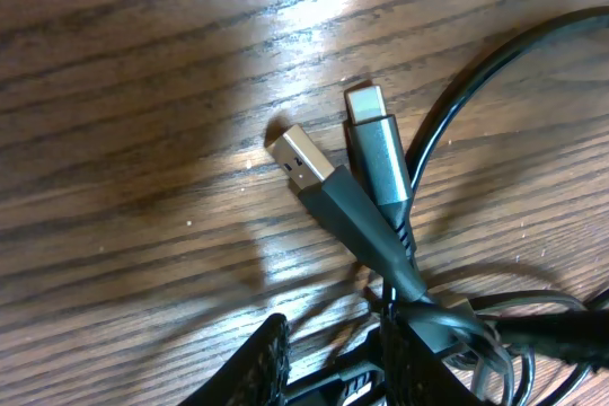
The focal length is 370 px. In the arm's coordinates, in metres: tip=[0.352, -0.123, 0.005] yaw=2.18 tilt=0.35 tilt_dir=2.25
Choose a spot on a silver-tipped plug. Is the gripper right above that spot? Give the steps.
Silver-tipped plug: pixel (297, 155)
Spot straight below the gripper: (319, 296)
Gap right in the image ≈ -0.007 m
Gap up in the image ≈ 0.046 m
Image right, in the arm's axes = (cos(yaw), sin(yaw)) = (cos(2.18), sin(2.18)) = (-0.572, 0.820)
Image up, in the arm's axes = (-sin(yaw), cos(yaw)) = (-0.820, -0.572)
Move = gap right · image right + gap up · image up = -0.007 · (-0.572, 0.820) + 0.046 · (-0.820, -0.572) = (-0.034, -0.032) m
Target = tip + move = (0.352, -0.123) + (-0.034, -0.032) = (0.318, -0.155) m
Distance to move = √((-0.034)² + (-0.032)²) = 0.047 m
Lined up (within 0.02 m)? 0.047 ≥ 0.02, so no
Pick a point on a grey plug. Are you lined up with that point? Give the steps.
Grey plug: pixel (376, 141)
Spot straight below the gripper: (319, 296)
Gap right in the image ≈ 0.012 m
Gap up in the image ≈ 0.047 m
Image right, in the arm's axes = (cos(yaw), sin(yaw)) = (cos(2.18), sin(2.18)) = (-0.572, 0.820)
Image up, in the arm's axes = (-sin(yaw), cos(yaw)) = (-0.820, -0.572)
Move = gap right · image right + gap up · image up = 0.012 · (-0.572, 0.820) + 0.047 · (-0.820, -0.572) = (-0.045, -0.017) m
Target = tip + move = (0.352, -0.123) + (-0.045, -0.017) = (0.307, -0.140) m
Distance to move = √((-0.045)² + (-0.017)²) = 0.048 m
Lined up (within 0.02 m)? 0.048 ≥ 0.02, so no
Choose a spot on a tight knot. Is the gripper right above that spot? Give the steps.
Tight knot: pixel (390, 283)
Spot straight below the gripper: (319, 296)
Gap right in the image ≈ 0.014 m
Gap up in the image ≈ 0.012 m
Image right, in the arm's axes = (cos(yaw), sin(yaw)) = (cos(2.18), sin(2.18)) = (-0.572, 0.820)
Image up, in the arm's axes = (-sin(yaw), cos(yaw)) = (-0.820, -0.572)
Move = gap right · image right + gap up · image up = 0.014 · (-0.572, 0.820) + 0.012 · (-0.820, -0.572) = (-0.018, 0.005) m
Target = tip + move = (0.352, -0.123) + (-0.018, 0.005) = (0.334, -0.118) m
Distance to move = √((-0.018)² + 0.005²) = 0.019 m
Lined up (within 0.02 m)? 0.019 < 0.02, so yes
